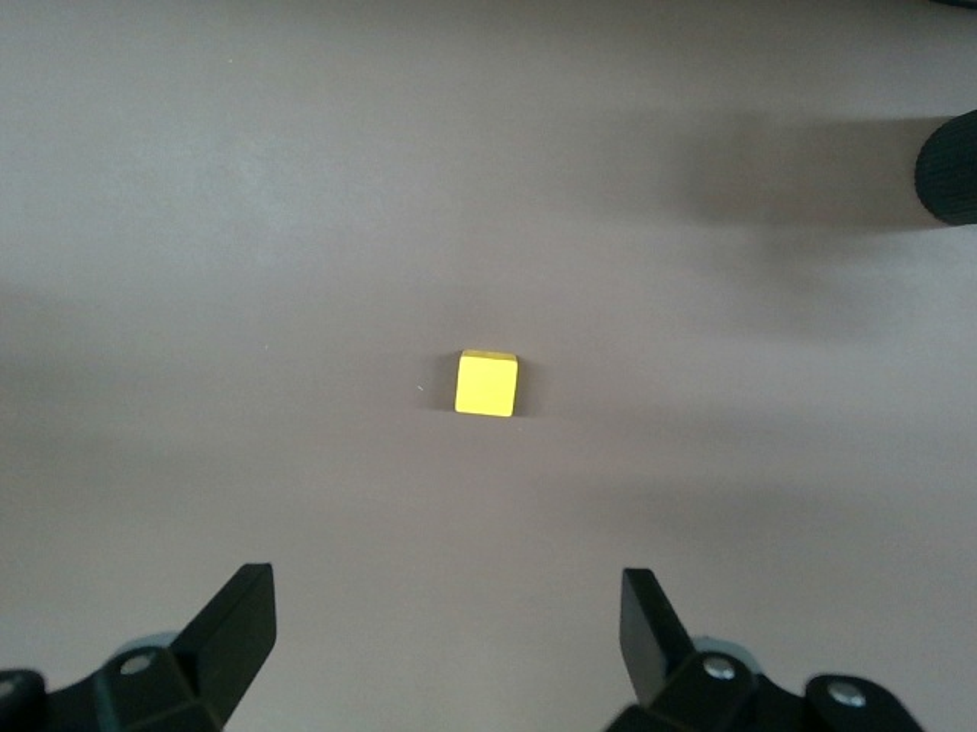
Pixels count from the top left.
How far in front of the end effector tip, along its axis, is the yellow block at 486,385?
34.3 cm
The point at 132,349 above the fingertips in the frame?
yes
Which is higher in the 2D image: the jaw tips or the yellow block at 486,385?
the yellow block at 486,385
